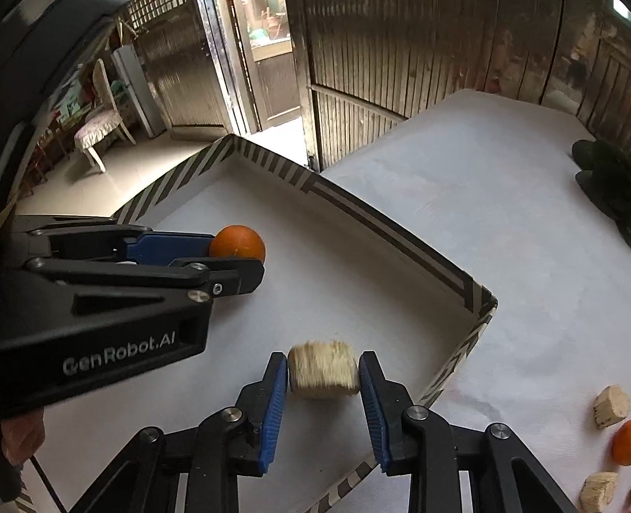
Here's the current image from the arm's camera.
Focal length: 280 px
**Question:** whether the point at (214, 194) is farther from the viewer than the point at (218, 339)
True or false?
**Answer:** true

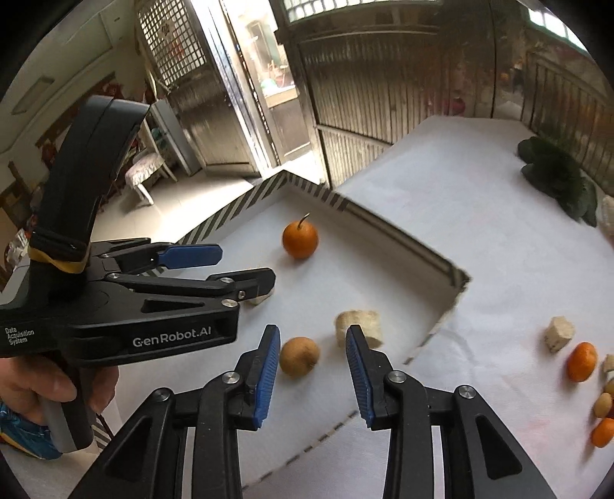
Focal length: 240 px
**Question:** whether the point at (462, 197) is farther from the viewer than the point at (203, 384)
True or false?
**Answer:** true

